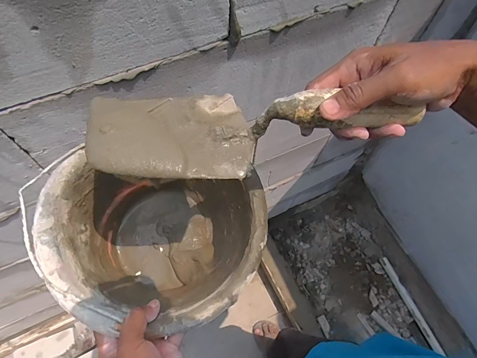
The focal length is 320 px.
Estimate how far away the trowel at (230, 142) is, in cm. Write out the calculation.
Edges: (85, 133), (418, 122)
Actual size: about 29.0 cm
Size in pixels = sqrt((418 - 85)^2 + (133 - 122)^2) = 333 px
Depth = focal length * actual size / size in pixels = 320 * 29.0 / 333 = 27.9 cm
